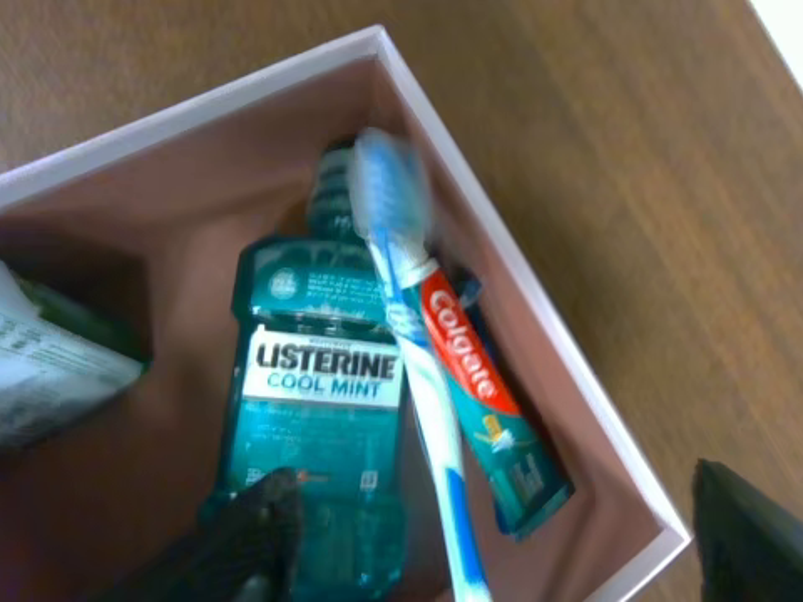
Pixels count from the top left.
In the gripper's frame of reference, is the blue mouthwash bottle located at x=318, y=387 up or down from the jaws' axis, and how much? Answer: The TCP, moving up or down in gripper coordinates to center on the blue mouthwash bottle located at x=318, y=387, needs to go 0.043 meters down.
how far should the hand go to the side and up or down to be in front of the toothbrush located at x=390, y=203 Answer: Move the gripper 0.032 meters to the left and 0.024 meters up.
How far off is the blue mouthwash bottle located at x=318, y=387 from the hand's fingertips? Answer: 0.124 meters away.
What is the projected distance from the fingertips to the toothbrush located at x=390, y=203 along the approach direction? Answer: I'd say 0.108 meters.
